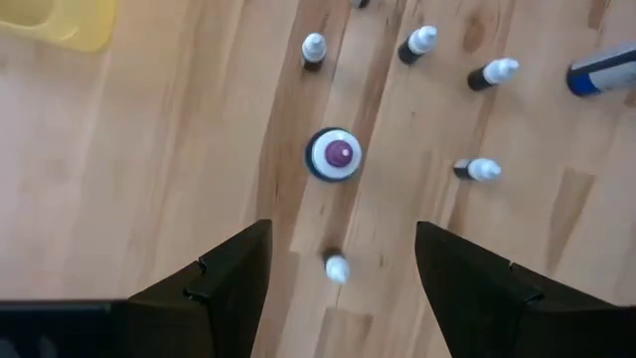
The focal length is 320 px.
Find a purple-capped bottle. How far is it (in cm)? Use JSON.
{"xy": [333, 155], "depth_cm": 17.2}
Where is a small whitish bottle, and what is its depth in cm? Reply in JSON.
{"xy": [338, 267], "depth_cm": 23.8}
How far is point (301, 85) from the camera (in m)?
0.268
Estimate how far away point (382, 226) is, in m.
0.279
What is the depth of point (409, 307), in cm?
28.5
